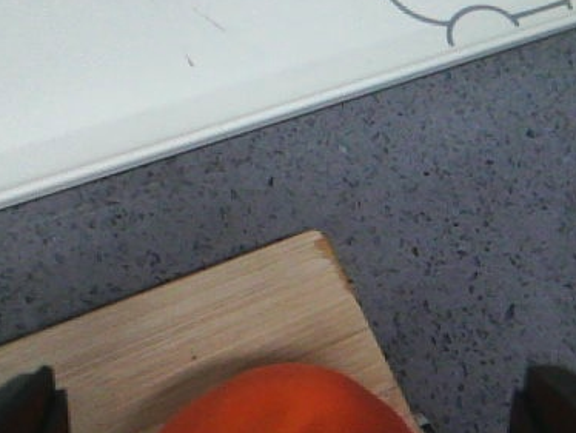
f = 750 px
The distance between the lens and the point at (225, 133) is 236 millimetres.
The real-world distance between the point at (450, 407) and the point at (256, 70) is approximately 128 millimetres.
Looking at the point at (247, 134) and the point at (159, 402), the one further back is the point at (247, 134).
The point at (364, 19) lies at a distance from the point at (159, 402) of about 155 millimetres.
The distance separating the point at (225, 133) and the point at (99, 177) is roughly 41 millimetres.
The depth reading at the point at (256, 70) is 258 millimetres.
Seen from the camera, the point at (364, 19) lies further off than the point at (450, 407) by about 42 millimetres.
